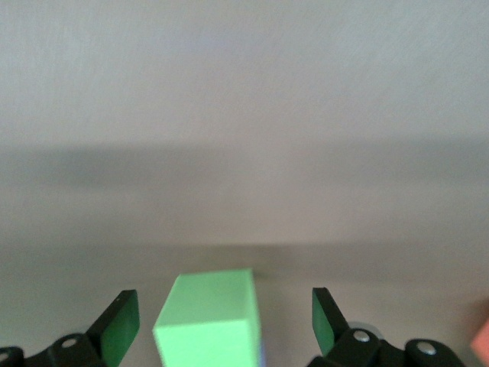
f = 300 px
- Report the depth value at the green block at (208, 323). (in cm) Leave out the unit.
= 17.4
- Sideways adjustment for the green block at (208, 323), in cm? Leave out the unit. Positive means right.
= -1.2
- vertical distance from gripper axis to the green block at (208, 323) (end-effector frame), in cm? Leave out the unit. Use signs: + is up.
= -2.3
